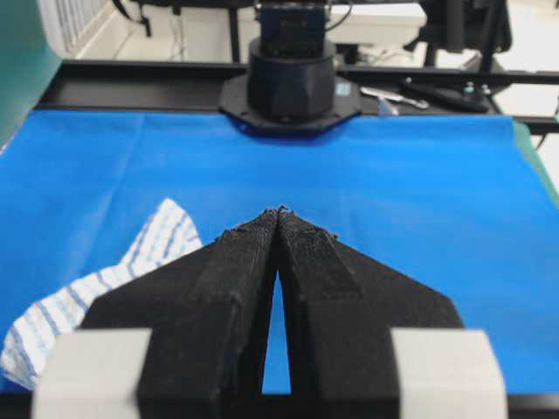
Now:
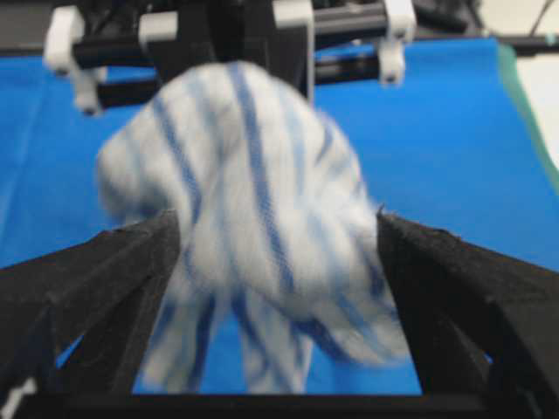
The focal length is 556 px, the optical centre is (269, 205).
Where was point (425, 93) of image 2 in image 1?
[450, 152]
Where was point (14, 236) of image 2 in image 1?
[110, 224]
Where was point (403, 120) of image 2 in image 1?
[431, 168]
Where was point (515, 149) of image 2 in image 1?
[527, 192]
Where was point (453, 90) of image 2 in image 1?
[474, 150]
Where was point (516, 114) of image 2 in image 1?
[528, 169]
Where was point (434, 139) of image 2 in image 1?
[457, 181]
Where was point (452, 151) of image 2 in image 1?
[472, 190]
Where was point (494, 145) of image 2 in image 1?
[509, 188]
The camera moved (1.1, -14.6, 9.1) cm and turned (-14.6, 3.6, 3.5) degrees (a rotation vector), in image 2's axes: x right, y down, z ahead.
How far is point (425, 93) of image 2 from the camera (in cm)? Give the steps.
In image 1: (450, 152)
Lens distortion: small
Without the rotation = (450, 152) rotated by (14.6, -3.6, -3.5) degrees = (414, -6)
Disparity in y = -6 − 93 = -99 px
Pixels from centre = -6 − 205 = -211 px
Depth = (focal length × move down − pixels from centre × move ahead) / disparity = (556 × (-14.6) − (-211) × 9.1) / (-99) = (-8117.6 − (-1920.1)) / (-99) = -6197.5 / (-99) = 62.6 cm
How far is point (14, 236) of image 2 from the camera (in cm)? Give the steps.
In image 1: (110, 224)
Lens distortion: small
Without the rotation = (110, 224) rotated by (14.6, -3.6, -3.5) degrees = (64, 91)
Disparity in y = 91 − 236 = -145 px
Pixels from centre = 91 − 205 = -114 px
Depth = (focal length × move down − pixels from centre × move ahead) / disparity = (556 × (-14.6) − (-114) × 9.1) / (-145) = (-8117.6 − (-1037.4)) / (-145) = -7080.2 / (-145) = 48.8 cm
